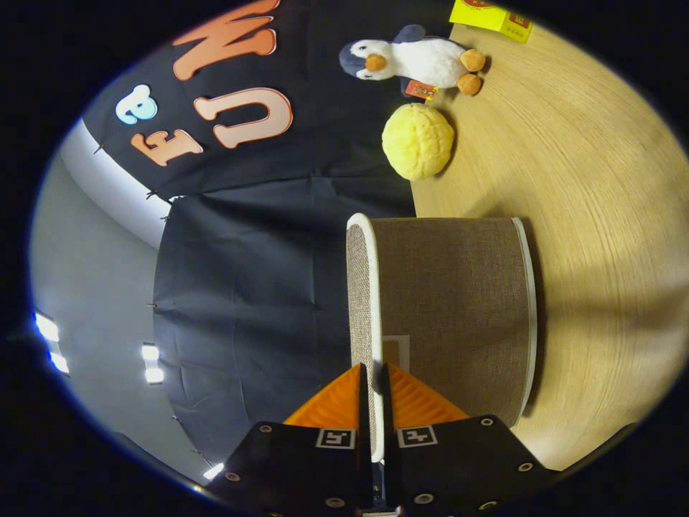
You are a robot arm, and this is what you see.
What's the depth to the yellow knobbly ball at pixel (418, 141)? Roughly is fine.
About 33 centimetres.
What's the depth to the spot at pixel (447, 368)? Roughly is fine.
About 15 centimetres.
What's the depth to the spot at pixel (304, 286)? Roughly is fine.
About 92 centimetres.
